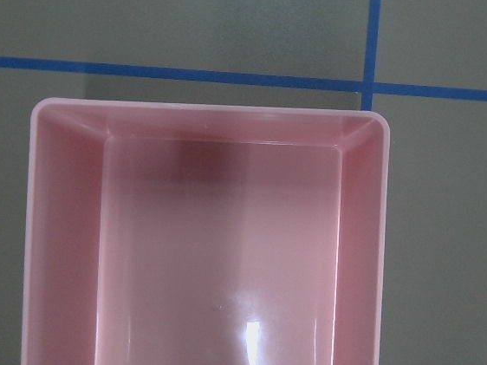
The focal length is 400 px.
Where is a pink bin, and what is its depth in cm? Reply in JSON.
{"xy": [205, 238], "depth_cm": 37.5}
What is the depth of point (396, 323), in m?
0.376
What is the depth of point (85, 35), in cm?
37.6
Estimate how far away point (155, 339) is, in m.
0.376
